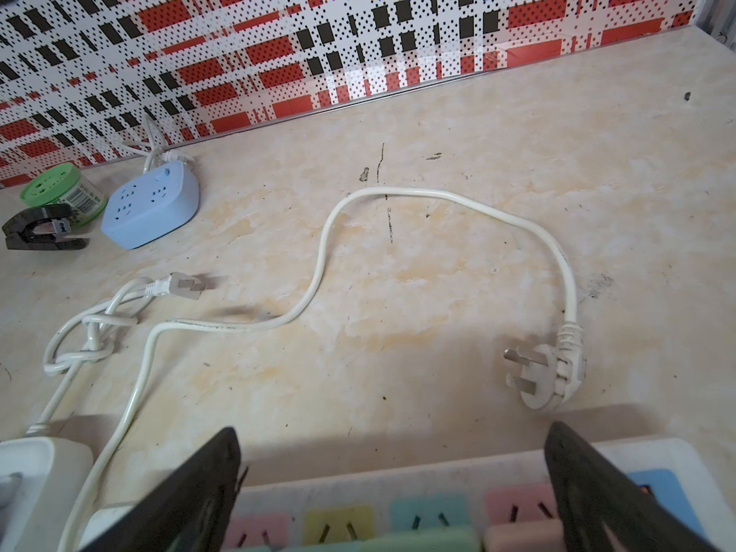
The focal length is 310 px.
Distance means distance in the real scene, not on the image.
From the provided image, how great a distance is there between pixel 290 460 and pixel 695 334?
24.8 centimetres

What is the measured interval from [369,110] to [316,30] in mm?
133

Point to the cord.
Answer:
(418, 191)

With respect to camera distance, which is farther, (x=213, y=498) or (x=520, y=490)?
(x=520, y=490)

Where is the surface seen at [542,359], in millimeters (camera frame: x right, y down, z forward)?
(93, 41, 159)

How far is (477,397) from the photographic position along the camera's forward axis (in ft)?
0.597

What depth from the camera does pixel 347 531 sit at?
0.141 m

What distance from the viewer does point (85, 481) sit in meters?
0.222

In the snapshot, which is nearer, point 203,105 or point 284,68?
point 284,68

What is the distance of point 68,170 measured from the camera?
42.1 centimetres

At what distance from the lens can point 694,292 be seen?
176mm

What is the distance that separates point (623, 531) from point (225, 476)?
98 millimetres

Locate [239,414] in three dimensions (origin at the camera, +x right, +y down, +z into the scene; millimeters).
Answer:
(-88, 89, 222)

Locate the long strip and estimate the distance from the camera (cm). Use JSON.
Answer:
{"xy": [418, 477], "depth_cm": 14.4}

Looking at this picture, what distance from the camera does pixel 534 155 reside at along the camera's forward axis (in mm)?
277

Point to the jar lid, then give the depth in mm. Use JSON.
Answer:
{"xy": [53, 184], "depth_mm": 413}

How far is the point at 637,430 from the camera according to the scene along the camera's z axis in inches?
5.94

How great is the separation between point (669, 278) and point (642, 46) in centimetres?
30.5

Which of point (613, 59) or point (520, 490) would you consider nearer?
point (520, 490)

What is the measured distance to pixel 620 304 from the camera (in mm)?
185
